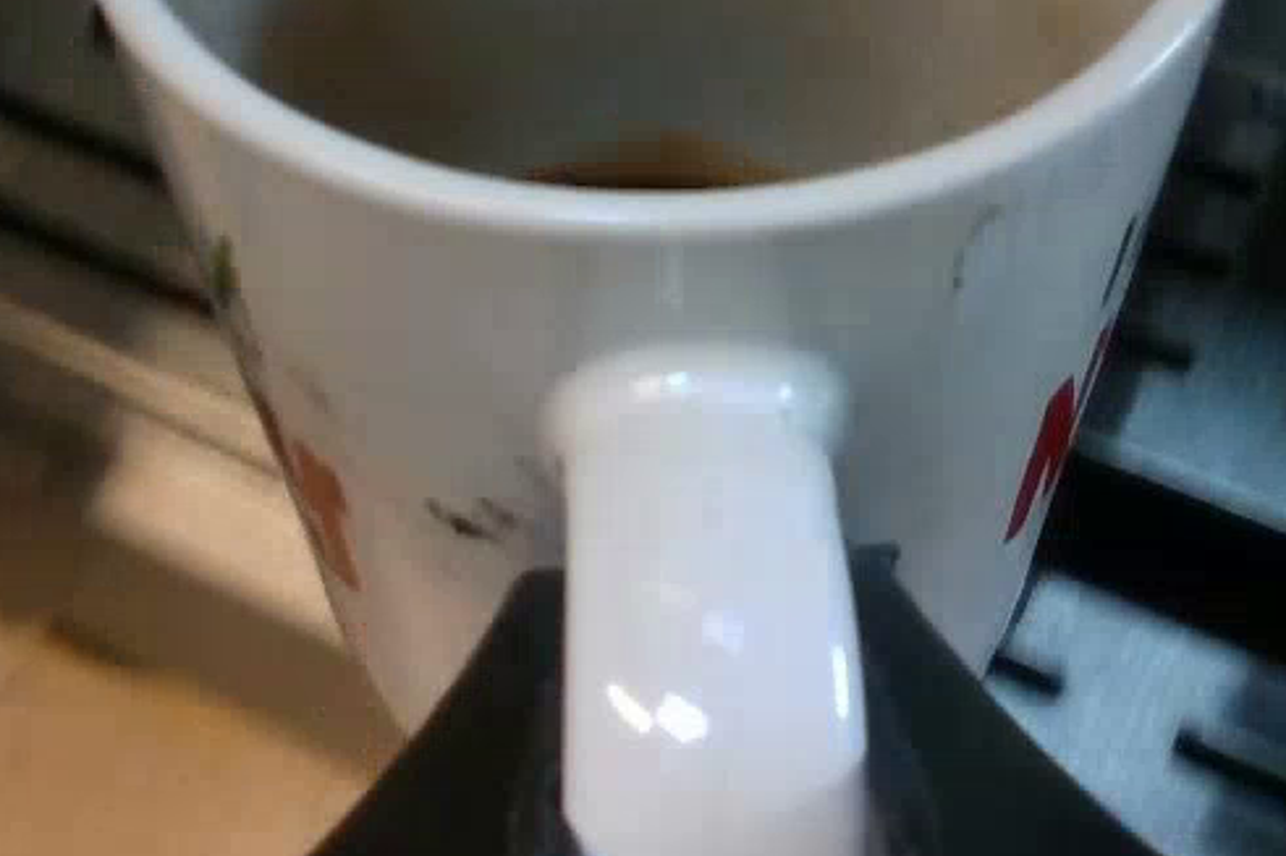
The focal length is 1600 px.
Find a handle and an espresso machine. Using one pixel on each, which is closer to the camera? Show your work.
Handle: pixel (716, 681), depth ≈ 8.8 cm
Espresso machine: pixel (1232, 713), depth ≈ 17.3 cm
Comparison: 8.8 < 17.3
Closer: handle
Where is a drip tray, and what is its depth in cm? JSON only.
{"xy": [1250, 647], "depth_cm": 18.1}
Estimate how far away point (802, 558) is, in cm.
9.4
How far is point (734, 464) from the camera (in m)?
0.099
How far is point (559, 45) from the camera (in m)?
0.181
